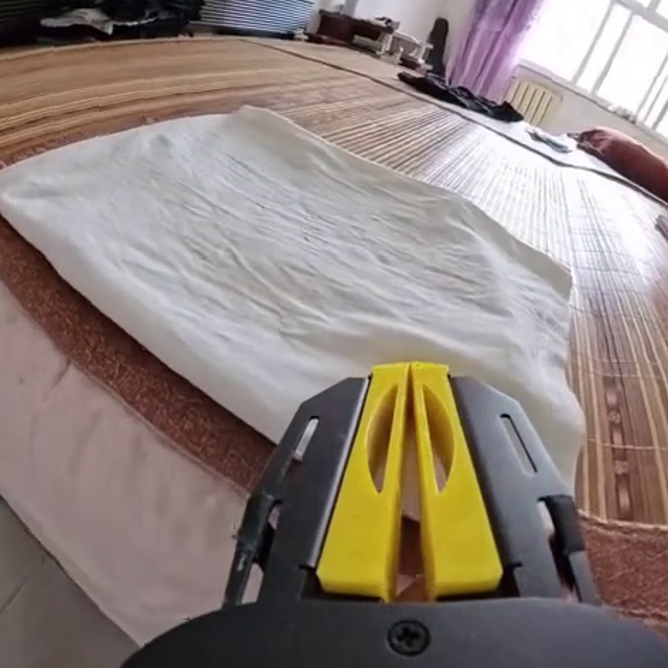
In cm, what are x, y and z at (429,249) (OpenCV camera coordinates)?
(7.7, -6.9, 31.4)

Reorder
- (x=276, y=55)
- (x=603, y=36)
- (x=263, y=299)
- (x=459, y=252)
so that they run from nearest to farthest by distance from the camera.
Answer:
(x=263, y=299) → (x=459, y=252) → (x=276, y=55) → (x=603, y=36)

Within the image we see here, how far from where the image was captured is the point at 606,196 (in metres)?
0.706

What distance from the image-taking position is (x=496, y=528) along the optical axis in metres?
0.064

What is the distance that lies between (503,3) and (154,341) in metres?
4.347

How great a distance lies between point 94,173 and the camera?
0.274 metres

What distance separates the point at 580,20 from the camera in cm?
262.7

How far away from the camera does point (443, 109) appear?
947mm

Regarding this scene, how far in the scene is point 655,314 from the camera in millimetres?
339

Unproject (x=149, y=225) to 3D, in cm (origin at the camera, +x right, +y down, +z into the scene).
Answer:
(-12.7, -7.0, 25.4)

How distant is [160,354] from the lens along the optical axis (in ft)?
0.626

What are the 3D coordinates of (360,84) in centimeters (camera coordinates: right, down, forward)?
(4.4, -63.6, 90.8)

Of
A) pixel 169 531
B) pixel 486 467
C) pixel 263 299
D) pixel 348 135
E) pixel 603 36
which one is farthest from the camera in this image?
pixel 603 36

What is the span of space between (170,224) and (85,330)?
0.100 m

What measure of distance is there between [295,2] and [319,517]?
243.2 centimetres

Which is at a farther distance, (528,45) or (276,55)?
(528,45)

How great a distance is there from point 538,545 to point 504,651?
2.4cm

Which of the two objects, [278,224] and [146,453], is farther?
[278,224]

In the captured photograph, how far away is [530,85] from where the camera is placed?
10.471ft

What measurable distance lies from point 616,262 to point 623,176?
95.2 centimetres

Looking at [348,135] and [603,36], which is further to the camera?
[603,36]

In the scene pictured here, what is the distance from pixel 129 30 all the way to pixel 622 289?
1.229 m

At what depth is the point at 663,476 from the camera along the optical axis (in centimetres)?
18.5
